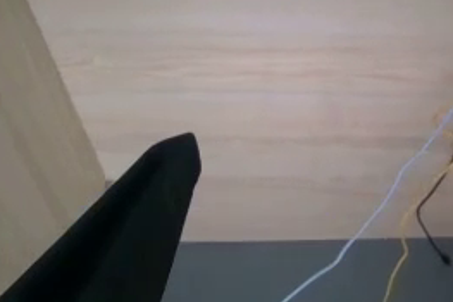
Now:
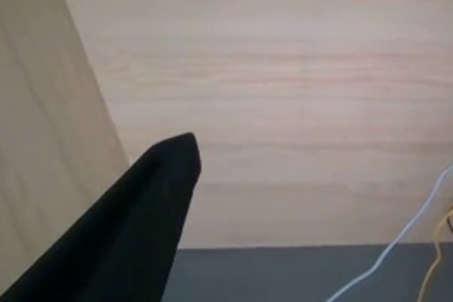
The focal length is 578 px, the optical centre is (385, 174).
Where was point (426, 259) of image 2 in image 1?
[394, 254]
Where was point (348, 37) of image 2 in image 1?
[307, 30]
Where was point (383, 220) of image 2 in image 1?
[353, 214]
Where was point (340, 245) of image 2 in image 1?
[311, 240]
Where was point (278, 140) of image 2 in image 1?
[243, 134]
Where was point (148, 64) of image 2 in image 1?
[110, 57]
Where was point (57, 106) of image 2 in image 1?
[13, 97]
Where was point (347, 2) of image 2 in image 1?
out of view
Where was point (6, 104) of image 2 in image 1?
out of view
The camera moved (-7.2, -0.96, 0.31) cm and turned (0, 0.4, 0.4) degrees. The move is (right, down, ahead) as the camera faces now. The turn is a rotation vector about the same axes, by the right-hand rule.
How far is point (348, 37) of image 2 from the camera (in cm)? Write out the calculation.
Same point in image 1: (307, 30)
Lens distortion: small
Corrected for the turn = (307, 30) rotated by (0, -0.4, -0.4) degrees = (302, 30)
Disparity in x = 302 - 348 = -46 px
Pixels from centre = 302 - 385 = -83 px
Depth = (focal length * move right - pixels from centre * move ahead) / disparity = (578 * (-7.2) - (-83) * 0.31) / (-46) = (-4161.6 - (-25.73)) / (-46) = -4135.87 / (-46) = 89.9 cm
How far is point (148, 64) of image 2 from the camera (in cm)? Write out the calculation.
Same point in image 1: (110, 57)
Lens distortion: small
Corrected for the turn = (110, 57) rotated by (0, -0.4, -0.4) degrees = (104, 59)
Disparity in x = 104 - 148 = -44 px
Pixels from centre = 104 - 385 = -281 px
Depth = (focal length * move right - pixels from centre * move ahead) / disparity = (578 * (-7.2) - (-281) * 0.31) / (-44) = (-4161.6 - (-87.11)) / (-44) = -4074.49 / (-44) = 92.6 cm
